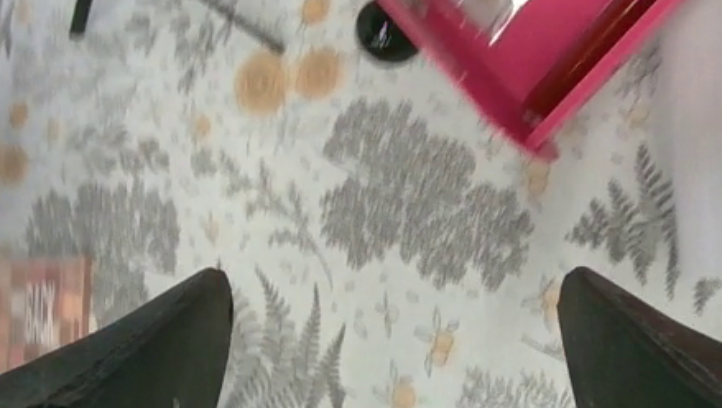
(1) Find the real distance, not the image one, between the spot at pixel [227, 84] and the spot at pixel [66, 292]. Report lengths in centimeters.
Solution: 18.7 cm
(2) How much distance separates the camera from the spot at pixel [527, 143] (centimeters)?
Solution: 25.2 cm
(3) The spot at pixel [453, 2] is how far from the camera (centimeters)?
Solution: 29.8 cm
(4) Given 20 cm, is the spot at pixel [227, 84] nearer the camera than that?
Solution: no
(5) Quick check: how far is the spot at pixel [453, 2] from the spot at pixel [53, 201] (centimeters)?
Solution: 35.1 cm
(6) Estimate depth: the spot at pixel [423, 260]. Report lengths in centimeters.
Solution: 36.3 cm
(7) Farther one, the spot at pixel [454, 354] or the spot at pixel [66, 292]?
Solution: the spot at pixel [66, 292]
